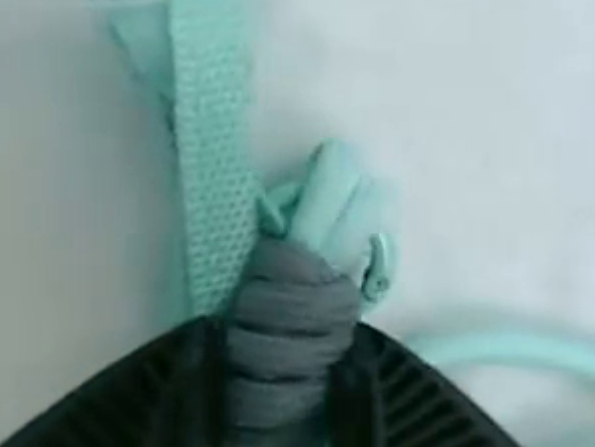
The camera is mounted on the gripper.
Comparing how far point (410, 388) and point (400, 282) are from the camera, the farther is point (400, 282).
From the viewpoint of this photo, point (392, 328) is 15.3 cm away.
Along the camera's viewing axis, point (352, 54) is 14.2 cm out.
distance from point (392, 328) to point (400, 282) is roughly 0.8 cm
